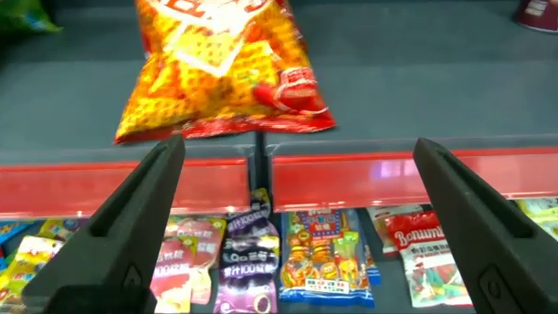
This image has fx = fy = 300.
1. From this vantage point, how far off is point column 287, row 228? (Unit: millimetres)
541
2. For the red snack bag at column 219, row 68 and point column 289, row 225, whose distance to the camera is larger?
point column 289, row 225
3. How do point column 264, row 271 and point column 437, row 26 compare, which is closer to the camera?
point column 437, row 26
